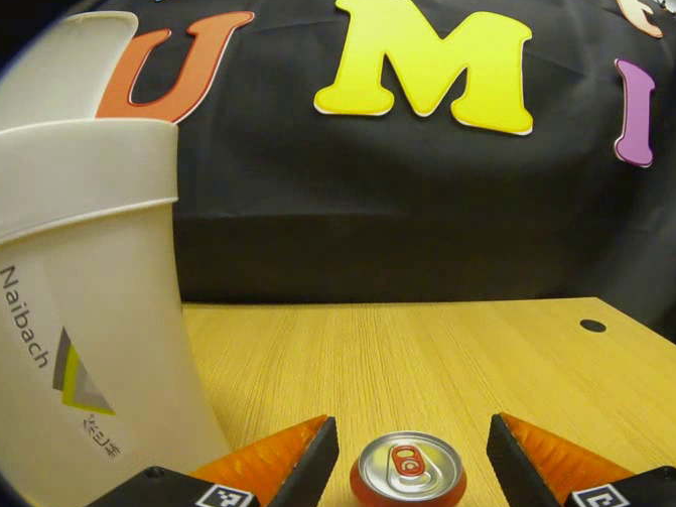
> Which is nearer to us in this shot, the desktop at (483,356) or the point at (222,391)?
The point at (222,391).
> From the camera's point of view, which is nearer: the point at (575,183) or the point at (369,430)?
The point at (369,430).
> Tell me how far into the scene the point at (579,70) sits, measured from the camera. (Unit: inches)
Approx. 14.5 in.
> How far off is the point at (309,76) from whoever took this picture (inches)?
Approx. 16.2 in.
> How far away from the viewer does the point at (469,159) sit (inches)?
Approx. 17.0 in.
